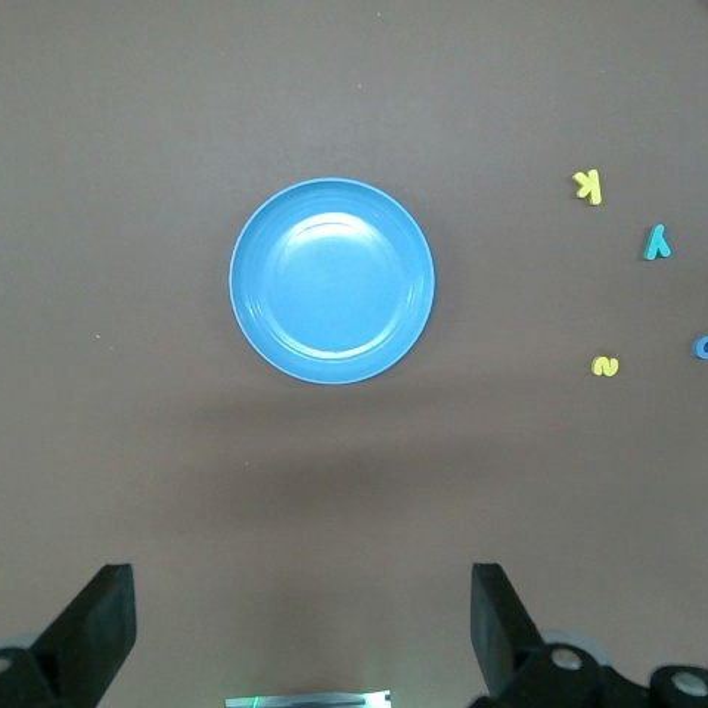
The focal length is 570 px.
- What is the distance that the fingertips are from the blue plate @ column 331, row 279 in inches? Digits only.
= 16.8
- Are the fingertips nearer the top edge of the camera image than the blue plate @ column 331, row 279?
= no
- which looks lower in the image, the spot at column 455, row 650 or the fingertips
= the spot at column 455, row 650
